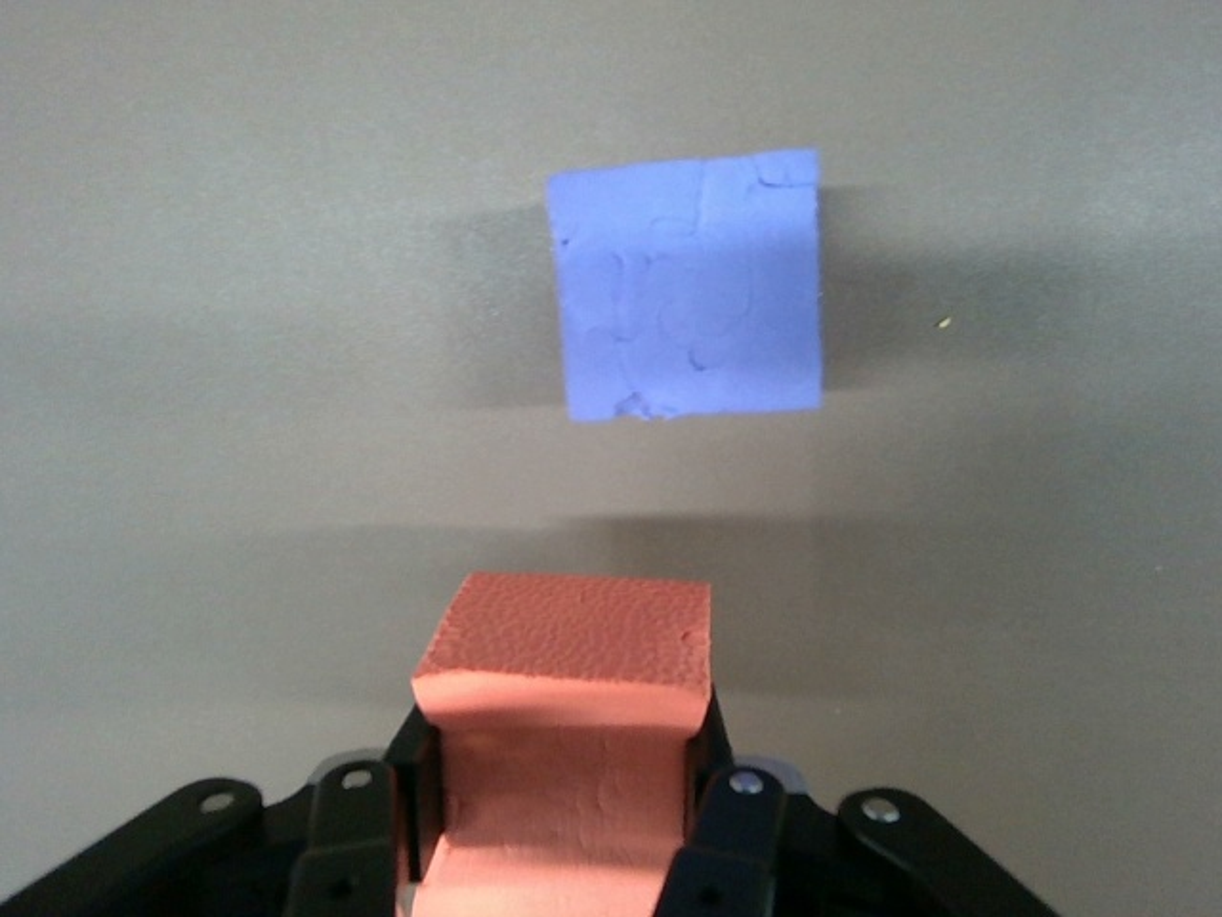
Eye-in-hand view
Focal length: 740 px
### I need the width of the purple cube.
60 mm

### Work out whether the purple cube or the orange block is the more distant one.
the purple cube

